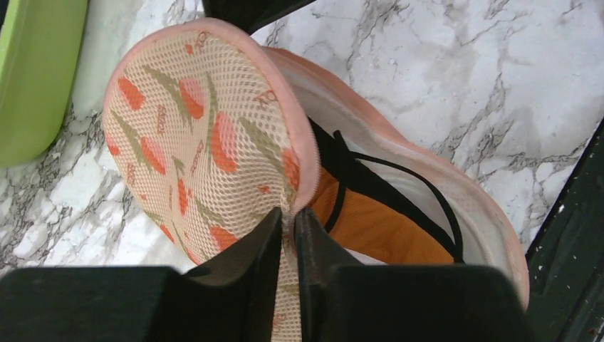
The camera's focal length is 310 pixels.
Prompt: Between the spot at (289, 145) and the spot at (323, 98), which is nearer the lens?
Response: the spot at (289, 145)

Prompt: Say the depth of the spot at (468, 110). Measure in centimeters.
Response: about 25.3 cm

Prompt: Please tell me the depth of the spot at (545, 124) as seen from the camera. Measure in centimeters.
Response: about 24.3 cm

Prompt: Which of these two is further from the camera: the spot at (260, 197), the spot at (474, 42)?
Response: the spot at (474, 42)

Prompt: Say the depth of the spot at (483, 143). Measure in centimeters.
Response: about 24.7 cm

Prompt: How much is the distance from the spot at (474, 42) to the spot at (289, 145) (centimeters)?
Response: about 22.0 cm

Prompt: what's the real distance the spot at (323, 98) to the spot at (468, 110)
Measure in centimeters.
Response: about 13.0 cm

Prompt: Find the real distance, not the image one, between the spot at (260, 197) and the spot at (545, 124). Measure in centimeters.
Response: about 23.7 cm

